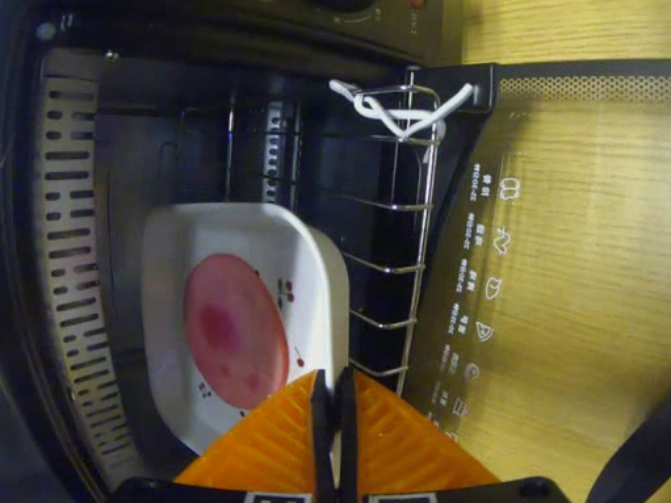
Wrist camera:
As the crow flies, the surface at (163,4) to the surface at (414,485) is 156 millimeters.
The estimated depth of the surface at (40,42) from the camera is 86 millimeters.
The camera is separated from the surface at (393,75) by 166 millimeters.
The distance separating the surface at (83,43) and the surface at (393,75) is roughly 126 millimeters.
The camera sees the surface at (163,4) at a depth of 94 millimeters.
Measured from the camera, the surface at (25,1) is 70 millimeters away.
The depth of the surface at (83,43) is 90 millimeters.
